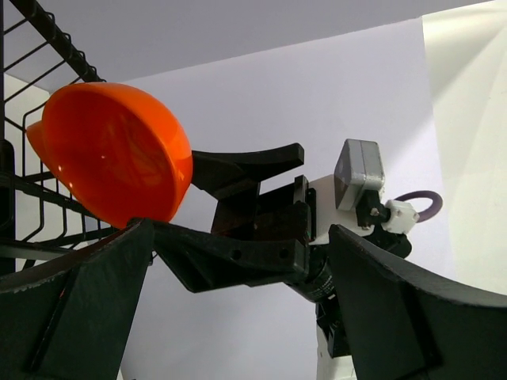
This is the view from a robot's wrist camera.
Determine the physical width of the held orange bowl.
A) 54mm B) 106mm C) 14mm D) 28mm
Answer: B)
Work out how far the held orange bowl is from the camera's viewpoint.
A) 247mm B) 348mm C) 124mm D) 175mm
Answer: A)
